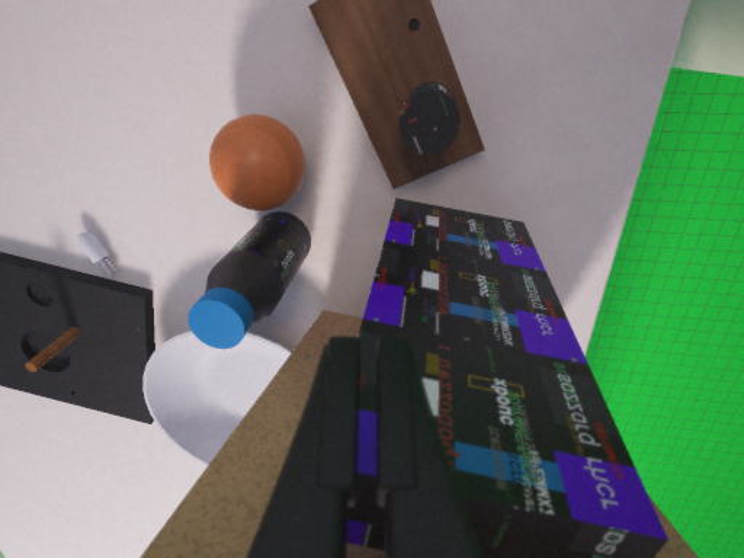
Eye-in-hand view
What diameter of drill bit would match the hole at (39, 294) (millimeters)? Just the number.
23
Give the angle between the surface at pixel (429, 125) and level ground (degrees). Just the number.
0
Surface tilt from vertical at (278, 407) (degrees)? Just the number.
18
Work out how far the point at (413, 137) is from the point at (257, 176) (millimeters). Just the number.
89
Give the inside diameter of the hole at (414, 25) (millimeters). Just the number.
6
